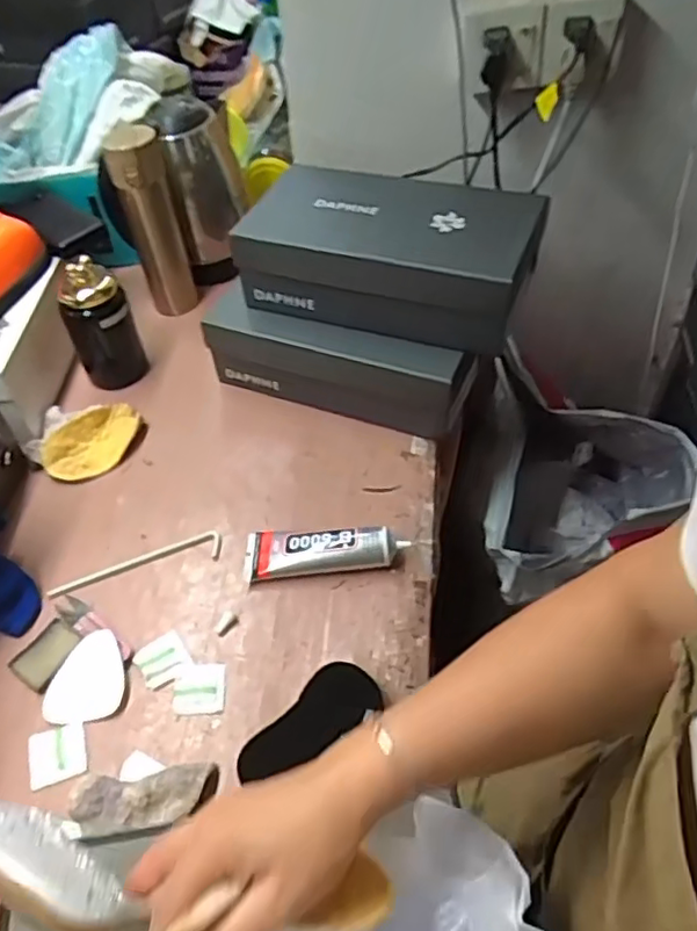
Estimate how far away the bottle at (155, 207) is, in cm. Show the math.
Endpoints: (122, 122), (190, 311)
Physical size ~ 26.3 cm
Size in the image = sqrt((190 - 122)**2 + (311 - 122)**2) = 201 px
Focal length ~ 700 px
Depth = focal length * physical size / size in the image = 700 * 26.3 / 201 = 91.6 cm
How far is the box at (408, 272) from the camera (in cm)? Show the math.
Endpoints: (230, 235), (525, 278)
Physical size ~ 32.4 cm
Size in the image = sqrt((525 - 230)**2 + (278 - 235)**2) = 298 px
Depth = focal length * physical size / size in the image = 700 * 32.4 / 298 = 76.1 cm
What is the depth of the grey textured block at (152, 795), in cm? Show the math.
Endpoints: (69, 811), (215, 790)
Physical size ~ 11.5 cm
Size in the image = sqrt((215 - 69)**2 + (811 - 790)**2) = 148 px
Depth = focal length * physical size / size in the image = 700 * 11.5 / 148 = 54.4 cm
